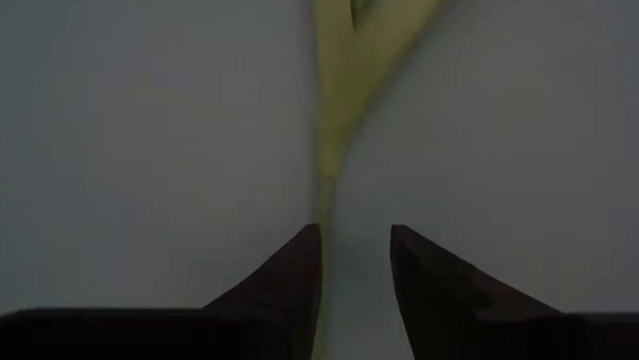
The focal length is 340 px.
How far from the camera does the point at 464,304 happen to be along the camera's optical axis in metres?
0.061

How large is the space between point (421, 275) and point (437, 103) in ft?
0.200

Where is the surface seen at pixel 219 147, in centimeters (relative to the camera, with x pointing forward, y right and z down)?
(12.3, -3.5, -1.1)

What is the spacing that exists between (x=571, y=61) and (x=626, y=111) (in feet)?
0.076

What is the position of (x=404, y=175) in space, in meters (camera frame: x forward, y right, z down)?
(0.115, 0.028, -0.002)

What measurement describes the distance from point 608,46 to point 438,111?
0.057m

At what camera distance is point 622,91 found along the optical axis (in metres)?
0.107

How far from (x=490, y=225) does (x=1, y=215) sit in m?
0.178

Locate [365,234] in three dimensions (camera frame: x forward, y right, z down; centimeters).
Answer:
(11.6, 1.6, 1.8)

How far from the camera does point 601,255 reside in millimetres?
107

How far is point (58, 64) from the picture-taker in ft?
0.428

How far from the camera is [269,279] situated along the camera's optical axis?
6.9cm

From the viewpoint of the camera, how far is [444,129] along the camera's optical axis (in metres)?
0.114

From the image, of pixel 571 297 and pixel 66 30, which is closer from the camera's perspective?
pixel 571 297

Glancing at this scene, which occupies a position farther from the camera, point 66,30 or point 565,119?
point 66,30

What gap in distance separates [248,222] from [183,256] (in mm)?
27

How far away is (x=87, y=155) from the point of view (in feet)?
0.422

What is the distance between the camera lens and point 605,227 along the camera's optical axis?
0.107m

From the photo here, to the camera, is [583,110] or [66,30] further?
[66,30]

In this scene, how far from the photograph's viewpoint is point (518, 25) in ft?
0.366

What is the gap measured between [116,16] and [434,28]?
115 mm
